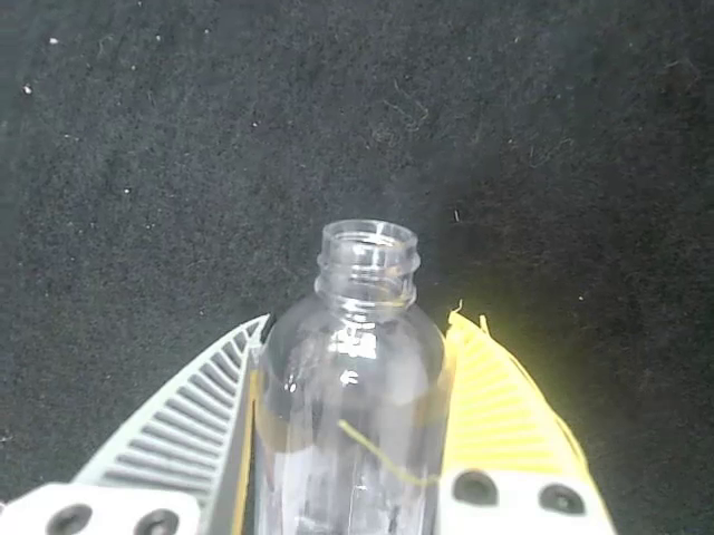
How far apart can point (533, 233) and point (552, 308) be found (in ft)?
0.077

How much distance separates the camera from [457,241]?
0.148 metres

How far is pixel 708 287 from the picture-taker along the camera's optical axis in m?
0.143

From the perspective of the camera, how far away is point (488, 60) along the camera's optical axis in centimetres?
13.3

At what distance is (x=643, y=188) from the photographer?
13.7 cm

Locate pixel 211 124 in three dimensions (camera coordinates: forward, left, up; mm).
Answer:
(146, 38, 40)

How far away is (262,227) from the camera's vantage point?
15.3 centimetres

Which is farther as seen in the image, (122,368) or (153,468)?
(122,368)

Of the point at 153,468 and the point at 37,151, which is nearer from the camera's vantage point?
the point at 153,468

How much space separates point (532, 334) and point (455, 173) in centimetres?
5.4

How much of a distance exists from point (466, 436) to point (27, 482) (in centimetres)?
18.1

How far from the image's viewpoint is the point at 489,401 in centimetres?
10.1

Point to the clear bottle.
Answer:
(351, 378)

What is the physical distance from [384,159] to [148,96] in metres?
0.070

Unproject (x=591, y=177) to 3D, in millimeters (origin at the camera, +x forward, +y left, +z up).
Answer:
(138, -67, 23)

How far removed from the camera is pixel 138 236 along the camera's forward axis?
159 mm

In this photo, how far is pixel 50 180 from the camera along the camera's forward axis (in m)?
0.157
